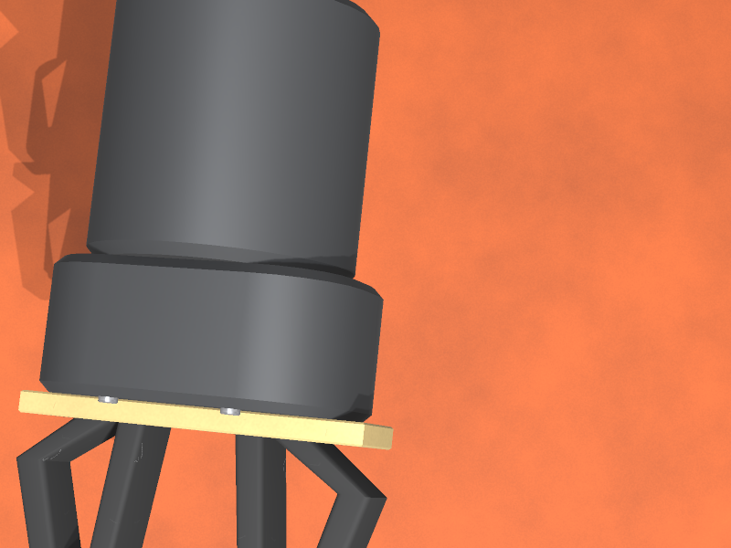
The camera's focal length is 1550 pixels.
**how far away is pixel x=235, y=112 from the camera in this shot
A rough figure will do.**
38 centimeters.

**how far away is pixel x=429, y=421 from the camera in this shot
A rough figure will do.**
72 centimeters.

**how far away is pixel x=615, y=507 from the camera in this shot
A rough figure will do.**
72 centimeters.

**how far away is pixel x=533, y=405 from the camera in this shot
A rough figure will do.**
72 centimeters.

**how far away is pixel x=545, y=152 from the camera in this shot
A rough figure will do.**
74 centimeters.

**how far away is pixel x=77, y=258 from the camera in this shot
A rough figure will do.**
40 centimeters.

**depth from camera for pixel x=344, y=532
A rough figure will do.**
38 centimeters.

